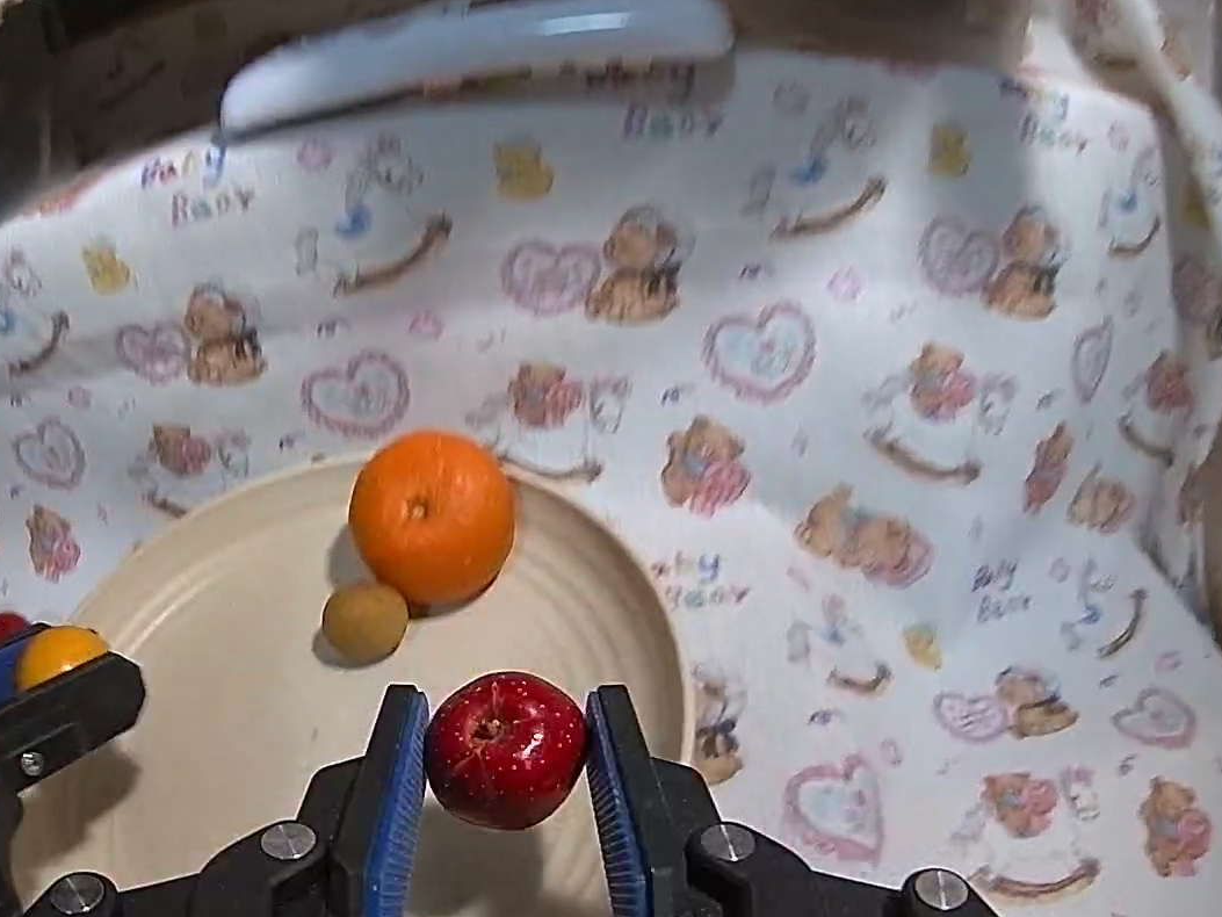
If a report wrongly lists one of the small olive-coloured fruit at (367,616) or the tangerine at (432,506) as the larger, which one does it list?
the small olive-coloured fruit
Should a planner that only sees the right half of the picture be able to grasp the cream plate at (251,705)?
no
